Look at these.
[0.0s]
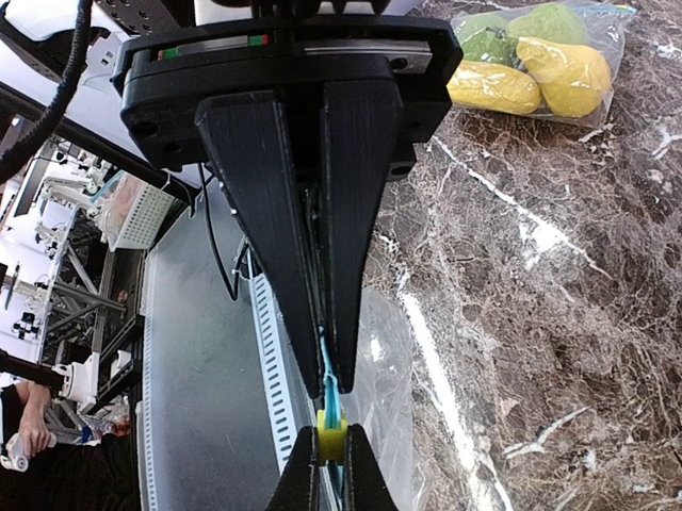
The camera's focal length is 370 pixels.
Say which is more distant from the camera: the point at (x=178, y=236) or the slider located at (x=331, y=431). the point at (x=178, y=236)
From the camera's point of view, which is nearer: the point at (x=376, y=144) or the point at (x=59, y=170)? the point at (x=376, y=144)
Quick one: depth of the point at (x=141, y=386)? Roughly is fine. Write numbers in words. sixty-five centimetres
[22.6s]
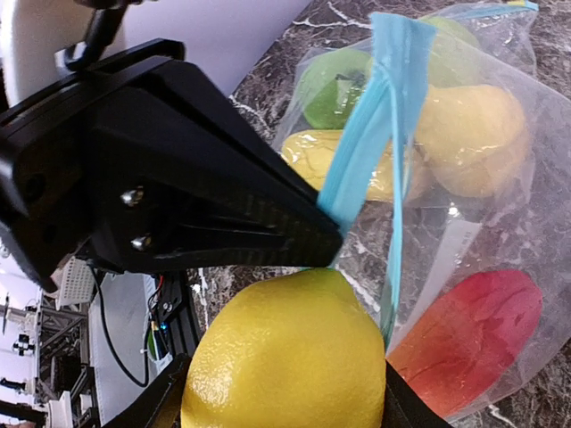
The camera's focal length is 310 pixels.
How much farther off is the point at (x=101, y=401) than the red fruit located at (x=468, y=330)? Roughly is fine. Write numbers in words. forty centimetres
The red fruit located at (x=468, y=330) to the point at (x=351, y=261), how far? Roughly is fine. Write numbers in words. eleven centimetres
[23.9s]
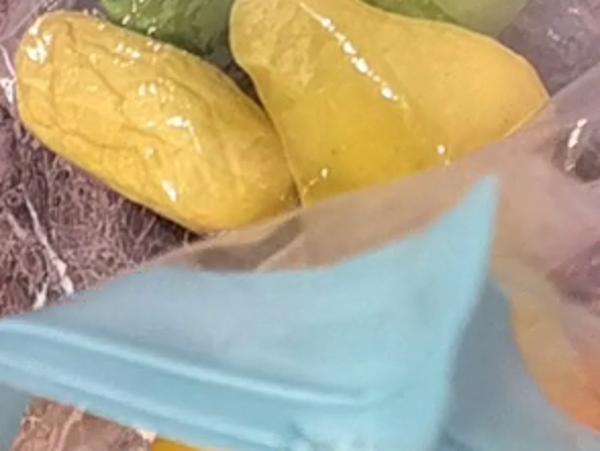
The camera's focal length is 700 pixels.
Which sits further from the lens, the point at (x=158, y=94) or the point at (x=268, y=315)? the point at (x=158, y=94)
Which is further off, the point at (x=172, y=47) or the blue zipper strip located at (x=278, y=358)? the point at (x=172, y=47)
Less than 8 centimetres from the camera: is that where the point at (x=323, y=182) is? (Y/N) N
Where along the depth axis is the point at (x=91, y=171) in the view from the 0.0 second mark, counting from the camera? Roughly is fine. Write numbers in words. one hundred four centimetres
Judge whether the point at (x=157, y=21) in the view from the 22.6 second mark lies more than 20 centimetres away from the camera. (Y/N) Y
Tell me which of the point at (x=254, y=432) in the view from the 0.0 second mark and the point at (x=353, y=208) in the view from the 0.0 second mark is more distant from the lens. the point at (x=254, y=432) in the view from the 0.0 second mark
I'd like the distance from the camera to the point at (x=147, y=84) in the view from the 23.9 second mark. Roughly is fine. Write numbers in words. nineteen centimetres
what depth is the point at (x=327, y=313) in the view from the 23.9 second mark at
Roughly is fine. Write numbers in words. six centimetres
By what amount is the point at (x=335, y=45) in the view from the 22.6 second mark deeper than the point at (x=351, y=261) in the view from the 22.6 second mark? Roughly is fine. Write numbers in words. nine centimetres
